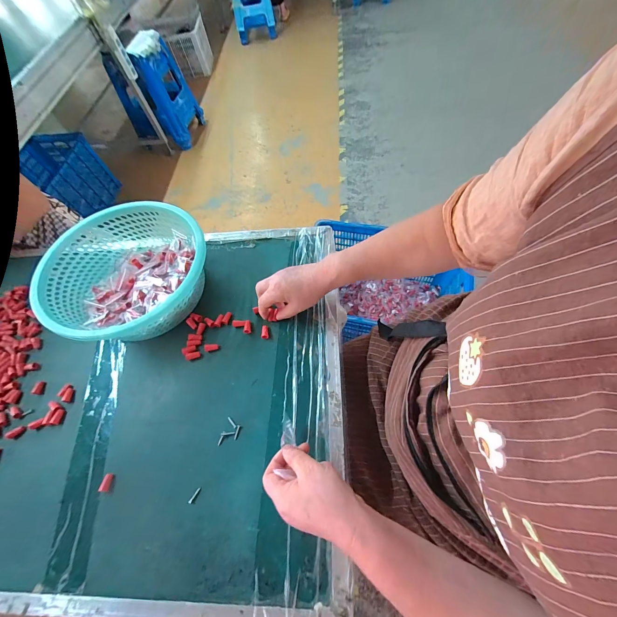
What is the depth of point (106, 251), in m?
0.46
